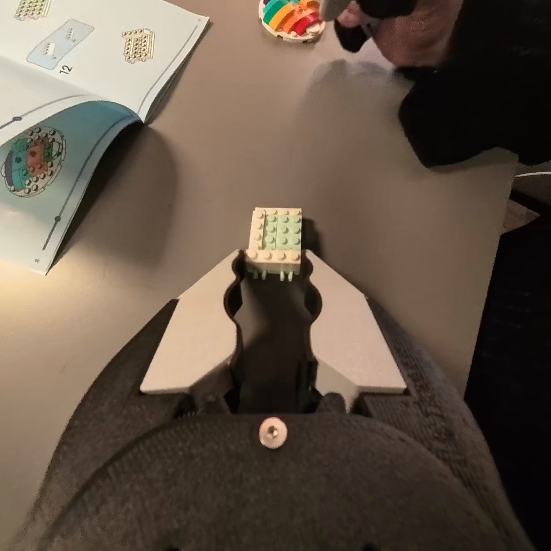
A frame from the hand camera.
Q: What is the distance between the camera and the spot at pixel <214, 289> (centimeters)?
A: 9.9 centimeters.
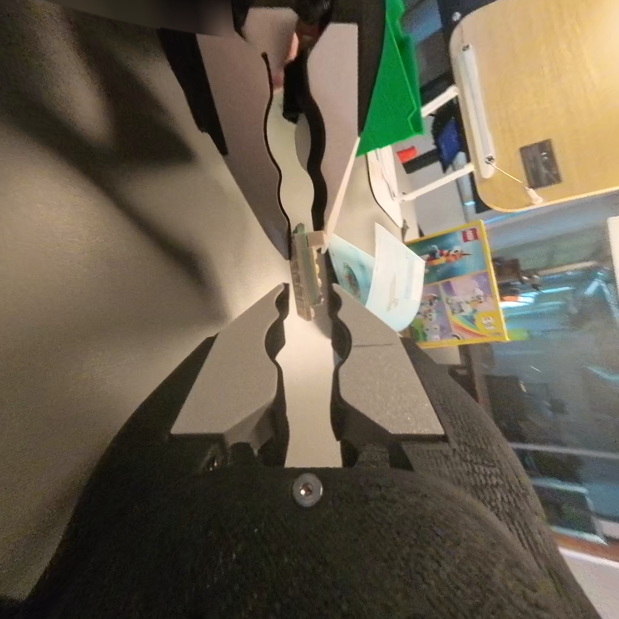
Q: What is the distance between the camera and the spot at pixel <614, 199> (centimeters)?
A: 369.7 centimeters.
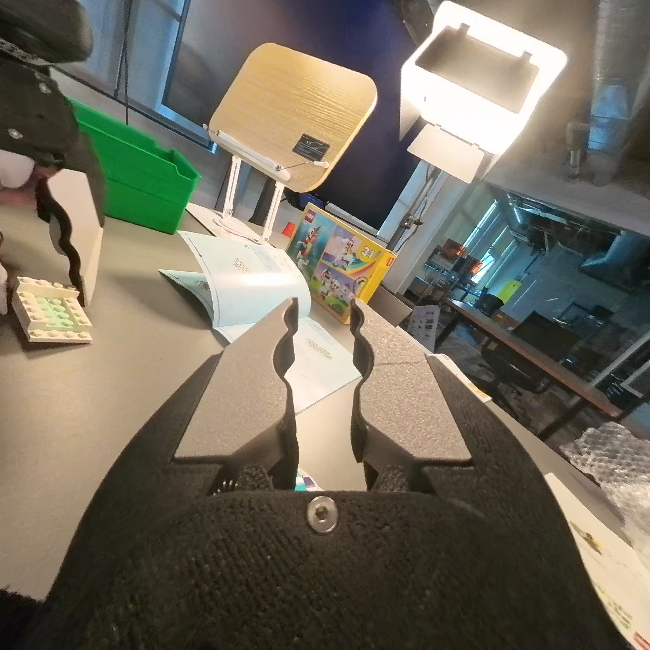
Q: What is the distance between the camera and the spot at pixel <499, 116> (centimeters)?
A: 43.6 centimeters.
